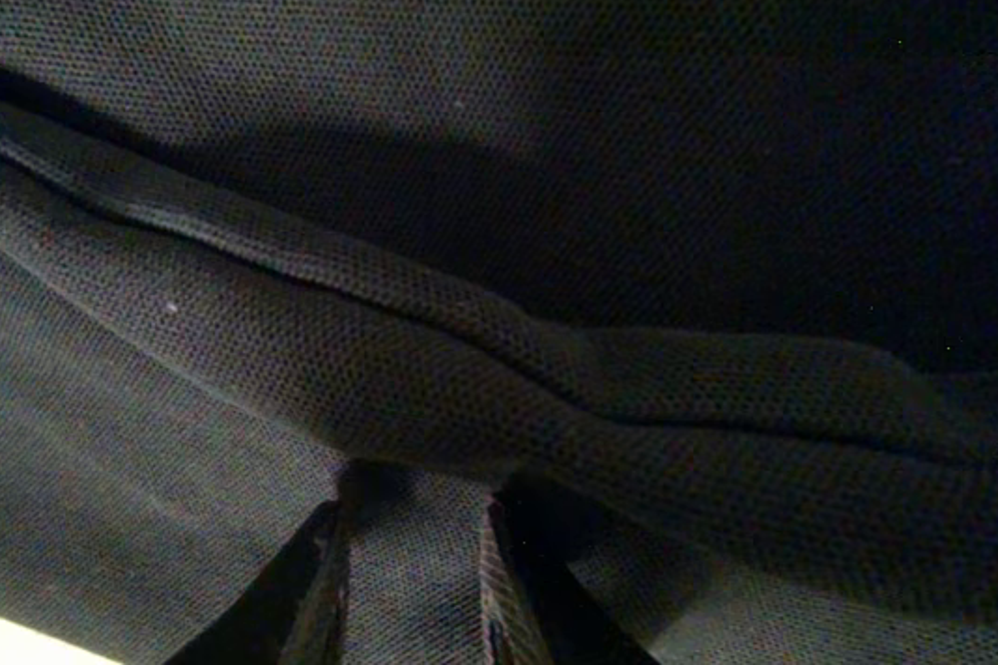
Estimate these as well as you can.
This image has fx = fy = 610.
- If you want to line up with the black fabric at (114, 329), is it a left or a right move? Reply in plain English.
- Relative to the gripper, the black fabric at (114, 329) is on the left.
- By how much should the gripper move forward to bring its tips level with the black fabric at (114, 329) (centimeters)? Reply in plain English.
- The forward distance from the fingertips along the tool axis to the black fabric at (114, 329) is 0.7 centimeters.
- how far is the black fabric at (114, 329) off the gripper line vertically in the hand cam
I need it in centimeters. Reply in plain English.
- The up/down offset of the black fabric at (114, 329) from the tool axis, in the tool frame, is 3.4 centimeters up.
